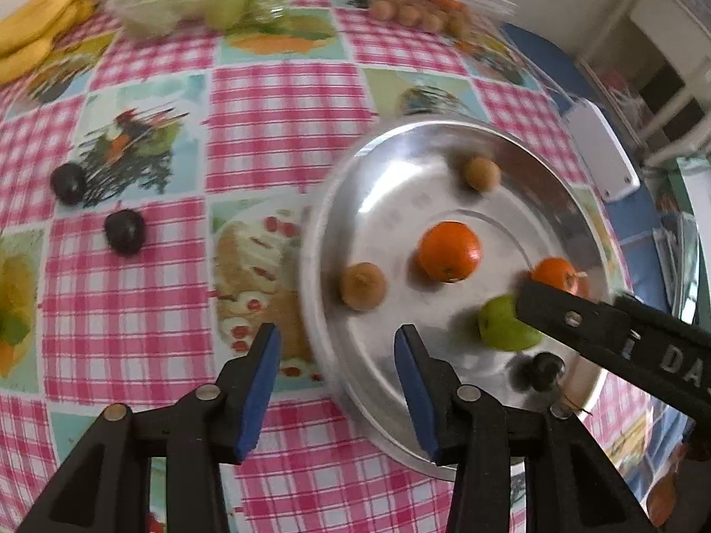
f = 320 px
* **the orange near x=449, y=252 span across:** 1.4 inches
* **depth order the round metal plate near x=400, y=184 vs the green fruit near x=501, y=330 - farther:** the round metal plate
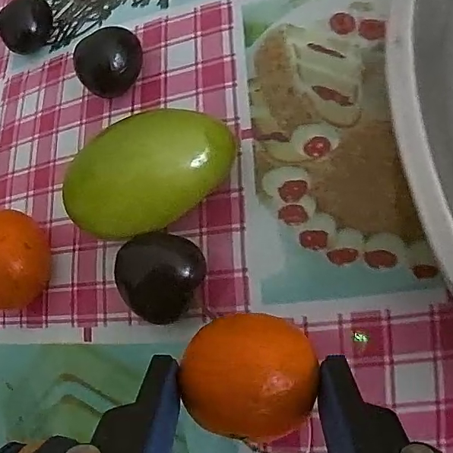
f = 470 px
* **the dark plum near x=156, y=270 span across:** 1.0 inches
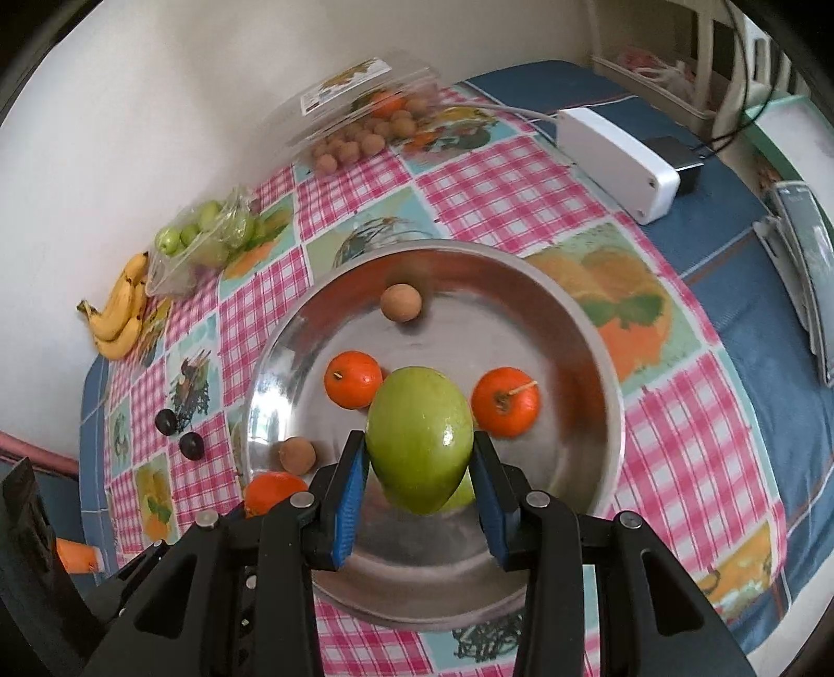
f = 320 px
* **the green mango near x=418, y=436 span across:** 1.5 inches
